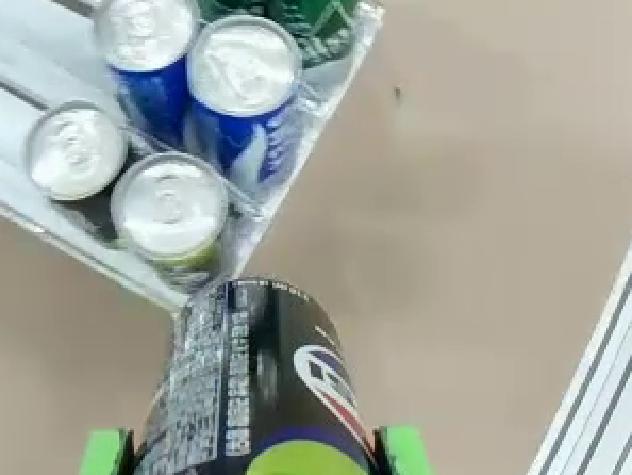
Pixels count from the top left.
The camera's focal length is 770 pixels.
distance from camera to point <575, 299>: 47.5 centimetres
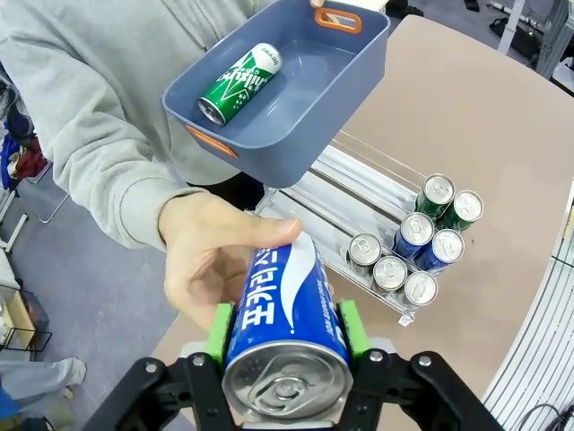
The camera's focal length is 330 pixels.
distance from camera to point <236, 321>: 12.9 centimetres
